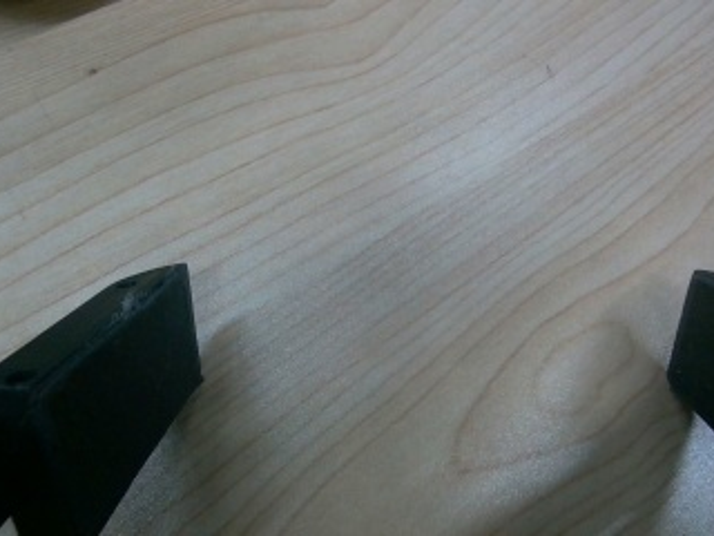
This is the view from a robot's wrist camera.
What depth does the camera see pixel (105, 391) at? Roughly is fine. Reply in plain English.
Looks like 6 centimeters.
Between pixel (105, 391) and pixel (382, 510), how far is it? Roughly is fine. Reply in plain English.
Somewhere around 5 centimeters.
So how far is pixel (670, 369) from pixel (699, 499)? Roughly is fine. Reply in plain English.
It's about 2 centimeters.
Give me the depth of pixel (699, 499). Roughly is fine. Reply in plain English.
Approximately 8 centimeters.
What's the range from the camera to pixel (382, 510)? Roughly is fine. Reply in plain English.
That's 9 centimeters.
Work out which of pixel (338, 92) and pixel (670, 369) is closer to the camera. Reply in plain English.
Pixel (670, 369) is closer to the camera.
